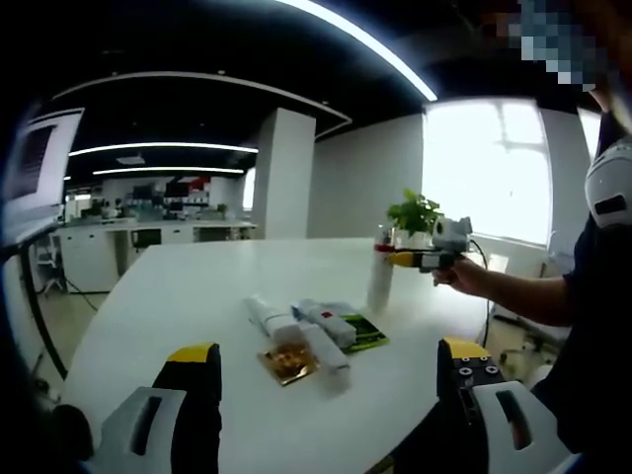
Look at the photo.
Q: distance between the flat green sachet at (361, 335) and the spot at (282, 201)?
approx. 314.3 centimeters

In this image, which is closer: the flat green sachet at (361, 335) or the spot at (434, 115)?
the flat green sachet at (361, 335)

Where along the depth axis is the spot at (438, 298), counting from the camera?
approx. 46.2 centimeters

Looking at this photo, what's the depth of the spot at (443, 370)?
approx. 7.5 centimeters

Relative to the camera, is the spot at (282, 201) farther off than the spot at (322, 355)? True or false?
true

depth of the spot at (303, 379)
approx. 20.2 centimeters

